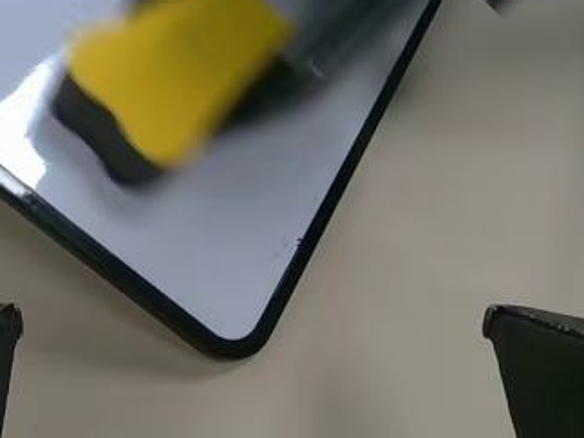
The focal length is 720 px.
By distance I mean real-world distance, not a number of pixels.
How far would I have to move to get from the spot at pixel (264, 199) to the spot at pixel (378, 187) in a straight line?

4.3 cm.

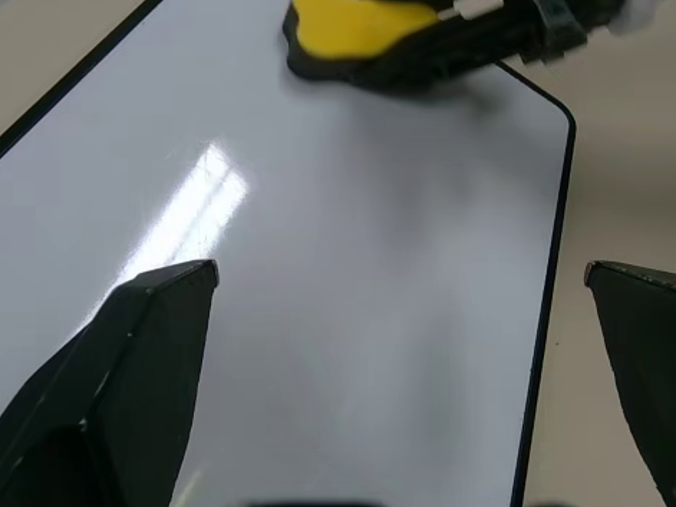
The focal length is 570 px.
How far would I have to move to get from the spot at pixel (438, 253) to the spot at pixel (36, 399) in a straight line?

18.6 cm.

